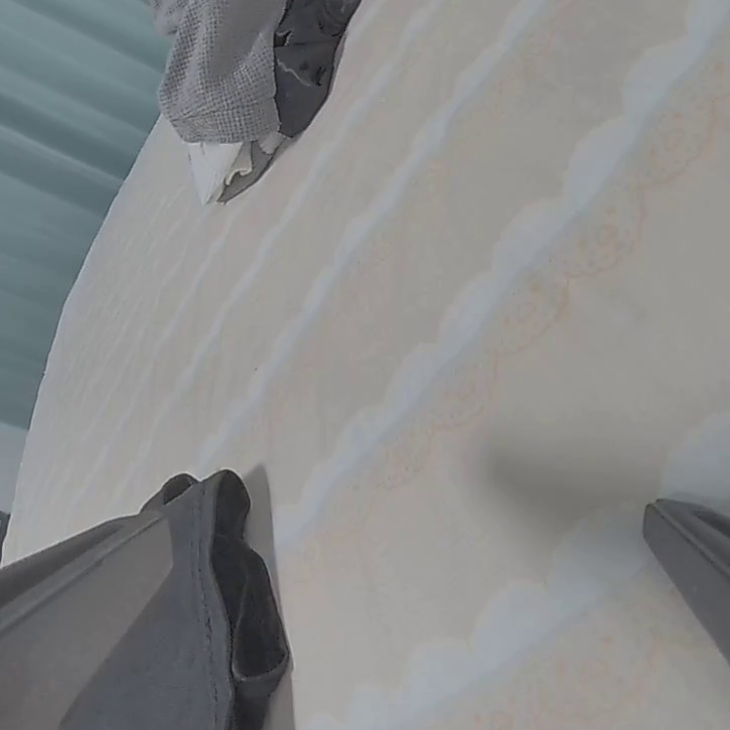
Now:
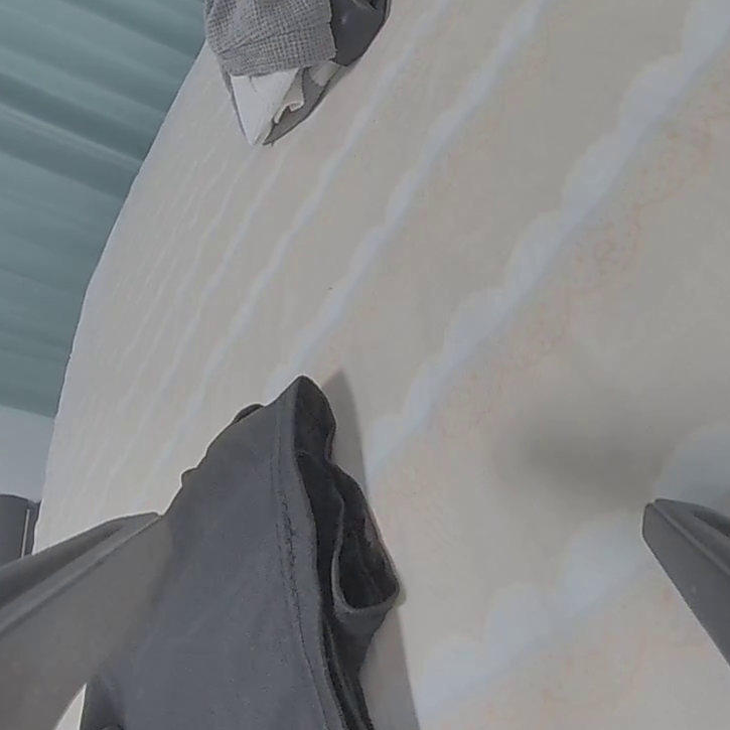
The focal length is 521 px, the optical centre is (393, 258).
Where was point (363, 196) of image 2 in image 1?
[290, 282]
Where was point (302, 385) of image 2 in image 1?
[222, 475]
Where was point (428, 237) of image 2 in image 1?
[334, 338]
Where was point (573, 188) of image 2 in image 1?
[450, 321]
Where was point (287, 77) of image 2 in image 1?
[234, 147]
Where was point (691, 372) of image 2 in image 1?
[518, 525]
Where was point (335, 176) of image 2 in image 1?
[271, 254]
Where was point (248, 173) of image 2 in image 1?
[203, 227]
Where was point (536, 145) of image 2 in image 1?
[427, 268]
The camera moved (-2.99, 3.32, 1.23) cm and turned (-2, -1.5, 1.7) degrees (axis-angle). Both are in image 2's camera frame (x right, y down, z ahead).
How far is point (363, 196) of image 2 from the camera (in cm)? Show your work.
In image 1: (290, 282)
Lens distortion: small
With the camera's turn undone = (290, 282) rotated by (2, 1.5, -1.7) degrees = (305, 267)
Shift in y = 267 - 196 = 71 px
Pixels from centre = 267 - 258 = 9 px
Depth = (focal length * move down - pixels from centre * move ahead) / shift = (521 * 3.32 - 9 * 1.23) / 71 = (1729.72 - 11.07) / 71 = 1718.65 / 71 = 24.2 cm
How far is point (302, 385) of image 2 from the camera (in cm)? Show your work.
In image 1: (222, 475)
Lens distortion: too large to triangulate
Depth: about 19.7 cm
